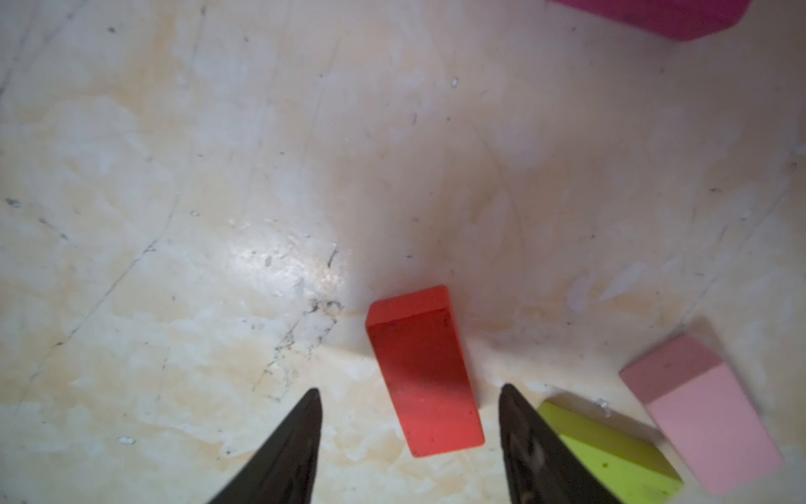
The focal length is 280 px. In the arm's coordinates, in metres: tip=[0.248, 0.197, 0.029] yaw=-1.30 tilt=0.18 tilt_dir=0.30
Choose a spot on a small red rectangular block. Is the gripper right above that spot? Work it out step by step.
Small red rectangular block: pixel (423, 371)
Spot straight below the gripper: (405, 391)
Offset right in the picture ~ 0.006 m
Offset up in the picture ~ 0.009 m
Picture right, in the arm's axes = (cos(yaw), sin(yaw)) = (cos(-1.30), sin(-1.30)) = (0.267, -0.964)
Picture up, in the arm's axes = (-sin(yaw), cos(yaw)) = (0.964, 0.267)
Move = offset right * picture right + offset up * picture up = 0.006 * (0.267, -0.964) + 0.009 * (0.964, 0.267) = (0.010, -0.003) m
New position = tip + move = (0.248, 0.197) + (0.010, -0.003) = (0.258, 0.194) m
Length of the move = sqrt(0.010**2 + (-0.003)**2) = 0.010 m
Lined up (within 0.02 m)? 0.010 < 0.02, so yes
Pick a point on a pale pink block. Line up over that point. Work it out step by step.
Pale pink block: pixel (697, 415)
Spot straight below the gripper: (405, 391)
Offset right in the picture ~ 0.109 m
Offset up in the picture ~ -0.010 m
Picture right, in the arm's axes = (cos(yaw), sin(yaw)) = (cos(-1.30), sin(-1.30)) = (0.267, -0.964)
Picture up, in the arm's axes = (-sin(yaw), cos(yaw)) = (0.964, 0.267)
Move = offset right * picture right + offset up * picture up = 0.109 * (0.267, -0.964) + (-0.010) * (0.964, 0.267) = (0.019, -0.108) m
New position = tip + move = (0.248, 0.197) + (0.019, -0.108) = (0.267, 0.089) m
Length of the move = sqrt(0.019**2 + (-0.108)**2) = 0.110 m
Lined up already (within 0.02 m)? 0.110 >= 0.02, so no
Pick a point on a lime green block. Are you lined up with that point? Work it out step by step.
Lime green block: pixel (610, 458)
Spot straight below the gripper: (405, 391)
Offset right in the picture ~ 0.083 m
Offset up in the picture ~ -0.031 m
Picture right, in the arm's axes = (cos(yaw), sin(yaw)) = (cos(-1.30), sin(-1.30)) = (0.267, -0.964)
Picture up, in the arm's axes = (-sin(yaw), cos(yaw)) = (0.964, 0.267)
Move = offset right * picture right + offset up * picture up = 0.083 * (0.267, -0.964) + (-0.031) * (0.964, 0.267) = (-0.008, -0.088) m
New position = tip + move = (0.248, 0.197) + (-0.008, -0.088) = (0.240, 0.109) m
Length of the move = sqrt((-0.008)**2 + (-0.088)**2) = 0.088 m
Lined up (within 0.02 m)? 0.088 >= 0.02, so no
